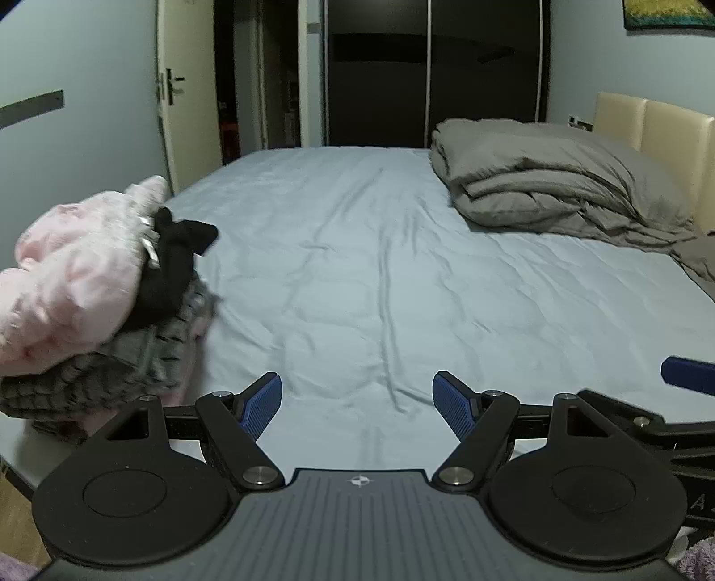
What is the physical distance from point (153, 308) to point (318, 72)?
254.4 centimetres

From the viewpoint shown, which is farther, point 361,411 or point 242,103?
point 242,103

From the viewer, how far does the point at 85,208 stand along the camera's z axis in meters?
0.309

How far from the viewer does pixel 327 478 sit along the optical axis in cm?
6.2

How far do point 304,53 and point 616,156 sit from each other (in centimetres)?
222.2

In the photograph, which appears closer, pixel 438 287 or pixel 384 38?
pixel 438 287

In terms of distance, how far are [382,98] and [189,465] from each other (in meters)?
2.688

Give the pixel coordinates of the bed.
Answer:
[380,268]

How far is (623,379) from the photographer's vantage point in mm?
335

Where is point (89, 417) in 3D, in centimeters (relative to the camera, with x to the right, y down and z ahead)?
(-26.2, 11.3, 22.9)

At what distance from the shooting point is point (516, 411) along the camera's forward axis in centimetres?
8.7

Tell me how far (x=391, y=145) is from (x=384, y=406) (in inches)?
98.26

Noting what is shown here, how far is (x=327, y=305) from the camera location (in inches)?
18.19

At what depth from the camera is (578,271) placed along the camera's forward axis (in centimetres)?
57.0

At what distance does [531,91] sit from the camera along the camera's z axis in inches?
78.68

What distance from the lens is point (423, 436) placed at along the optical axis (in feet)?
0.974

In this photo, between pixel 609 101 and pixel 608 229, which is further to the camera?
pixel 609 101

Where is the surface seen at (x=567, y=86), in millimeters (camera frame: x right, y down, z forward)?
(1508, -1556, 1705)
